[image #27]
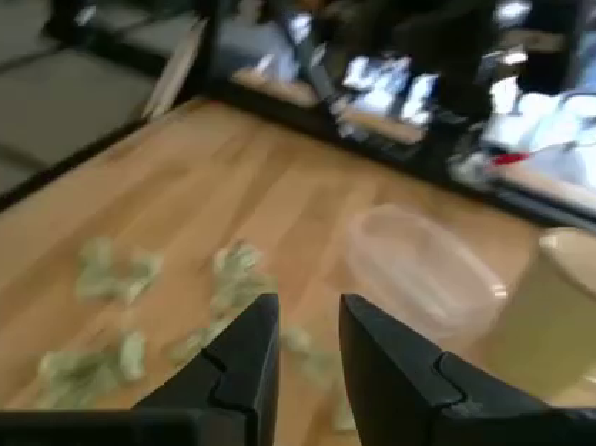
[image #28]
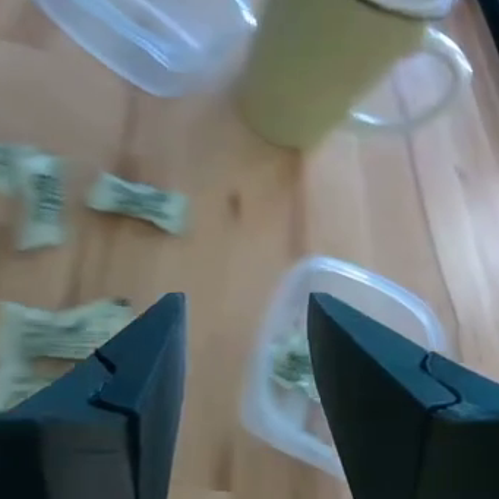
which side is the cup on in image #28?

Right

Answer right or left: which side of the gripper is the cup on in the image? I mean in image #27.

Right

